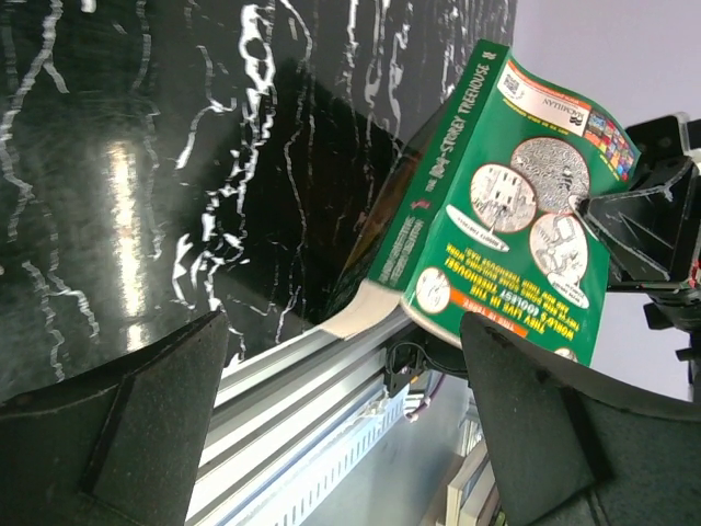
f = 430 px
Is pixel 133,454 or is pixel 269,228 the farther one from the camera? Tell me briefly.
Probably pixel 269,228.

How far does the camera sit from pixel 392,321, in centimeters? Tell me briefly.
Maybe 45.4 cm.

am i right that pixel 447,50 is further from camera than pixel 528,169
yes

